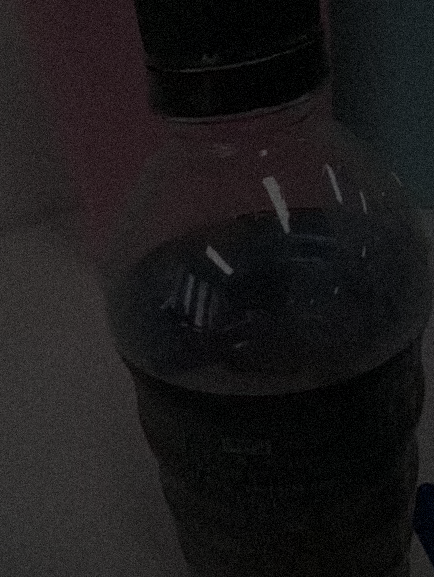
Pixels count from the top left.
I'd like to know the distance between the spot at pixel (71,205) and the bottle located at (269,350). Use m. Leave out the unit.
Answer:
0.397
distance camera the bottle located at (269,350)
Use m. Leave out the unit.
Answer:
0.099
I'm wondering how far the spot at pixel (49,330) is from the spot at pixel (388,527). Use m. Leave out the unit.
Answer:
0.245
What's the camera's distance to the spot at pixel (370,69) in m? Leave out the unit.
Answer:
0.356
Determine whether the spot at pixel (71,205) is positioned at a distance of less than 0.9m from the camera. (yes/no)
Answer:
yes
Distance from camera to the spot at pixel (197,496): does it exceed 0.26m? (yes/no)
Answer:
no
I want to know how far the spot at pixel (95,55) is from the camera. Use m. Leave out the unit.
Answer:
0.268
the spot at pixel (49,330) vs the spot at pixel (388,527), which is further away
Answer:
spot at pixel (49,330)
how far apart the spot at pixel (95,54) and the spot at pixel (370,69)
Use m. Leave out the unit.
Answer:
0.168
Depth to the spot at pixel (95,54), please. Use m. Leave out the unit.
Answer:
0.268
